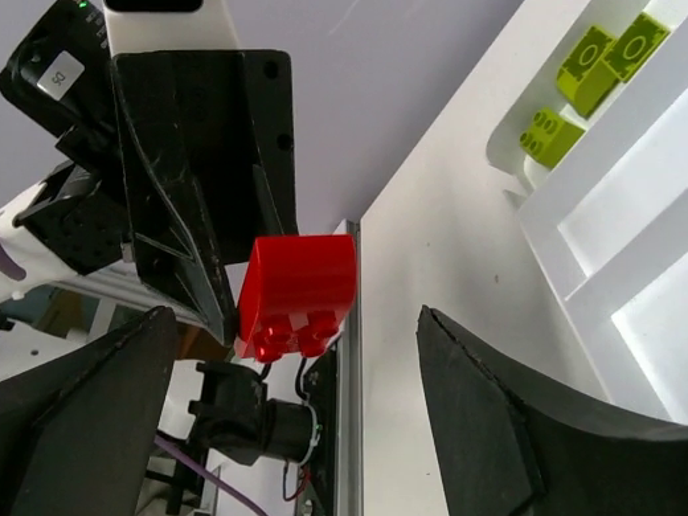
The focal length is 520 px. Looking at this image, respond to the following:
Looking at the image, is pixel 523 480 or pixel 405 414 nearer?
pixel 523 480

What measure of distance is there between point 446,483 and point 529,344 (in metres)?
0.238

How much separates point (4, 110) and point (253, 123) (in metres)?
0.544

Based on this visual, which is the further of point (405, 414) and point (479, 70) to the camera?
point (479, 70)

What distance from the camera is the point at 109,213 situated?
311 millimetres

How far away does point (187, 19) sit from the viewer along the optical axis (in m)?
0.223

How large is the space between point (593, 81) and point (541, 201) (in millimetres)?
82

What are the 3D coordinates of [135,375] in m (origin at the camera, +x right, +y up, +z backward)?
(-0.047, -0.026, -0.113)

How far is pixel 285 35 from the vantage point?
550 mm

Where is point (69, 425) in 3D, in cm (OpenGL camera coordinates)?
(-4.6, -2.8, -8.3)

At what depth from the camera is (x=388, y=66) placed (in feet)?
1.885

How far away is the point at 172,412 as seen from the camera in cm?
49.3

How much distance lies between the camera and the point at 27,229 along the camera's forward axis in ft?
1.055

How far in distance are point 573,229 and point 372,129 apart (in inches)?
13.82

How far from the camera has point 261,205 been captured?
0.217m

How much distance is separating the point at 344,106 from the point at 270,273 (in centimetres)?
49.8

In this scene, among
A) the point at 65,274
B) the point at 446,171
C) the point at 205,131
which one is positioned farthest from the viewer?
the point at 446,171

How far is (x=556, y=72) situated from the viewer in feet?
1.176

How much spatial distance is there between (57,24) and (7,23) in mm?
366

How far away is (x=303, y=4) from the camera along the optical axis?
1.727 ft

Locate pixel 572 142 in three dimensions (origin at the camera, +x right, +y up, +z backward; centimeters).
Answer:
(15.1, 7.7, -34.9)

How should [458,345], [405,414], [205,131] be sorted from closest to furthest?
1. [458,345]
2. [205,131]
3. [405,414]

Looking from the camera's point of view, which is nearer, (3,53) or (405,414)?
(405,414)
